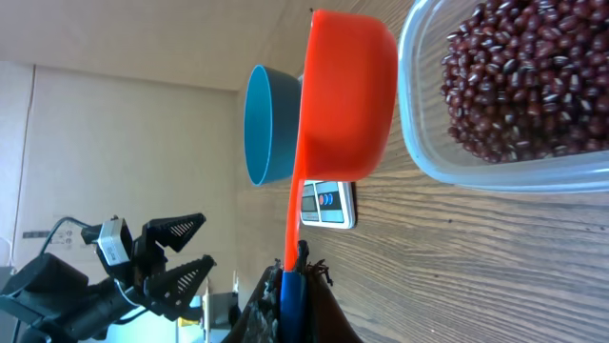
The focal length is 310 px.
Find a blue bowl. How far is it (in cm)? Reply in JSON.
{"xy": [280, 86], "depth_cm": 37.5}
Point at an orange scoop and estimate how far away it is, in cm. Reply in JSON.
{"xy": [349, 77], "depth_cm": 9.5}
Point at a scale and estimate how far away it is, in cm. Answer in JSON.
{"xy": [326, 209], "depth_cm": 42.1}
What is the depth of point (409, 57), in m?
0.192
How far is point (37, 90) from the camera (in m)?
0.946
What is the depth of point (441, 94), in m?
0.195
